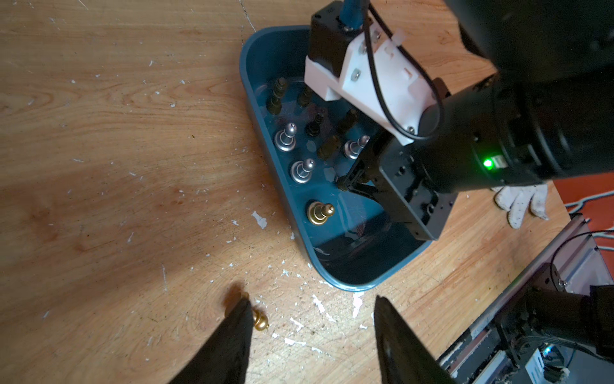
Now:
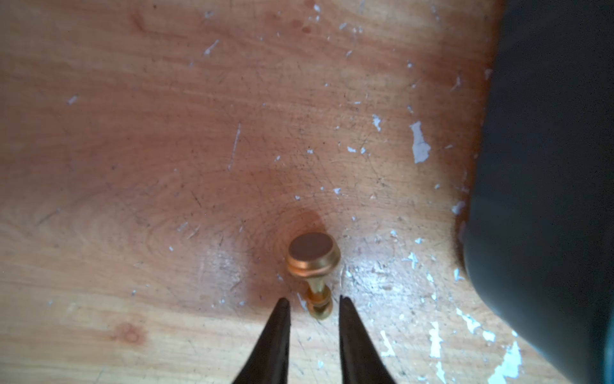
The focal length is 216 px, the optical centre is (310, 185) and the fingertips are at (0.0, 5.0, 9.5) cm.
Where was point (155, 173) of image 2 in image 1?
[120, 322]
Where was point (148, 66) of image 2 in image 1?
[94, 267]
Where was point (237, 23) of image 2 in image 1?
[141, 218]
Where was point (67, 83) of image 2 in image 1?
[40, 306]
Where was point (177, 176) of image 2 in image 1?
[135, 315]
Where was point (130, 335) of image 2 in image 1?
out of view
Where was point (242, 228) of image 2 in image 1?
[187, 317]
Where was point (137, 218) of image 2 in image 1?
[117, 356]
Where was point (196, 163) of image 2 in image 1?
[144, 300]
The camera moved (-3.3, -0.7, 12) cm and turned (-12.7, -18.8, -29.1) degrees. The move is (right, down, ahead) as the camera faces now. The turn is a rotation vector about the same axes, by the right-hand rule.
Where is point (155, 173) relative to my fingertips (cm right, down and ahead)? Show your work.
Same point in image 1: (120, 322)
Lens distortion: small
Without the rotation = (120, 322) rotated by (12.7, 18.8, 29.1) degrees = (206, 180)
Disparity in x = 206 - 155 = 51 px
Pixels from centre = 206 - 310 = -104 px
Depth = (focal length * move right - pixels from centre * move ahead) / disparity = (216 * (-3.3) - (-104) * 12) / 51 = (-712.8 - (-1248)) / 51 = 535.2 / 51 = 10.5 cm
Right of the camera = (x - centre x) * depth / focal length = (155 - 310) * 10.5 / 216 = -7.5 cm
Down from the camera = (y - centre y) * depth / focal length = (173 - 185) * 10.5 / 216 = -0.6 cm
From the fingertips = (right, down, depth) - fingertips = (-7.5, -0.6, 10.5) - (0.0, 5.0, 9.5) = (-7.5, -5.6, 1.0) cm
Between the fingers? no
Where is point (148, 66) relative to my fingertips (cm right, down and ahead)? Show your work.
Same point in image 1: (94, 267)
Lens distortion: small, but non-square pixels can throw off triangulation
Depth: about 9.7 cm
Right of the camera: about -7.4 cm
Down from the camera: about -5.1 cm
From the fingertips = (right, down, depth) - fingertips = (-7.4, -5.1, 9.7) - (0.0, 5.0, 9.5) = (-7.4, -10.1, 0.2) cm
Between the fingers? no
